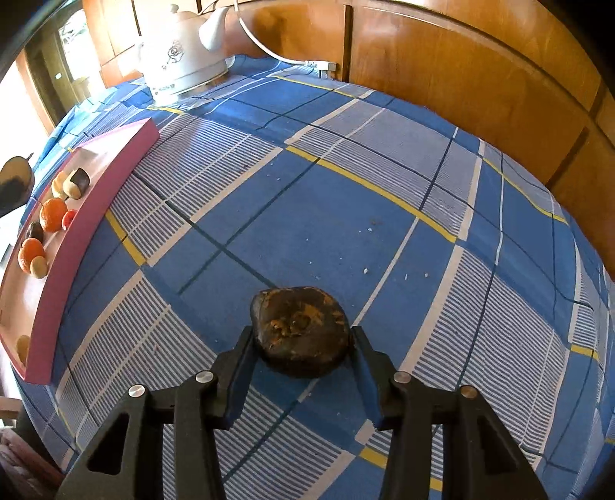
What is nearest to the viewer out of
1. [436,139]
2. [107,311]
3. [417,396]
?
[417,396]

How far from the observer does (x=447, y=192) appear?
0.175 meters

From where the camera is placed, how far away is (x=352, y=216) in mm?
161

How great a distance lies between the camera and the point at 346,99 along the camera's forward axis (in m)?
0.249

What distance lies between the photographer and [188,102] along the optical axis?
0.857 ft

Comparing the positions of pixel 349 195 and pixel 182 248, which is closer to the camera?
pixel 182 248

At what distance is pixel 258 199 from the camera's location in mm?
169

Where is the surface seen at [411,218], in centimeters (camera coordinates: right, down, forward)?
(8.1, -3.8, 16.1)

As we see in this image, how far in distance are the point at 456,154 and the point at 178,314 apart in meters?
0.302

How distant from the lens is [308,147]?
0.197 m

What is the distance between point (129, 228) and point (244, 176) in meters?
0.108

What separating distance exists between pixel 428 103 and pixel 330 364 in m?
0.380

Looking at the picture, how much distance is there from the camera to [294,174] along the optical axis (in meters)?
0.181

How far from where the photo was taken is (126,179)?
0.184 meters

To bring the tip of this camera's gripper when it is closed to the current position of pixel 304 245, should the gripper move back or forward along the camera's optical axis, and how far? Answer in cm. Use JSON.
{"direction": "forward", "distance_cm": 2.2}

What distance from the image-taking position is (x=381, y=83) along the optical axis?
0.277 meters

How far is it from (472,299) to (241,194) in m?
0.186

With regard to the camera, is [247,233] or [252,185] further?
[252,185]

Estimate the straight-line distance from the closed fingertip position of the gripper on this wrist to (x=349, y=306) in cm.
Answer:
3.0

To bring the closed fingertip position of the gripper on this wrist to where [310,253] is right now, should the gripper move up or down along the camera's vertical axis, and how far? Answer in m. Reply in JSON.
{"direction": "up", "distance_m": 0.046}

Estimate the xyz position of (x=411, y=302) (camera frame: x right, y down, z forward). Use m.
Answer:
(0.067, 0.021, 0.133)

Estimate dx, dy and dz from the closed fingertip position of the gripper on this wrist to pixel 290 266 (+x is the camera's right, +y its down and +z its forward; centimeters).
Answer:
(-0.8, -3.8, 1.5)

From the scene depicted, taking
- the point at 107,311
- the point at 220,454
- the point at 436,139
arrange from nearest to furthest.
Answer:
the point at 220,454
the point at 107,311
the point at 436,139

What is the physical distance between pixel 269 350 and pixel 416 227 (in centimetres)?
13.2

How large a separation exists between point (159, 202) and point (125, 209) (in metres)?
0.040

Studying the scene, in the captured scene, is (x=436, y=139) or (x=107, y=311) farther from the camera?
(x=436, y=139)

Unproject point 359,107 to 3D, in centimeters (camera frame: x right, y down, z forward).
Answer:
(7.1, -20.0, 23.8)
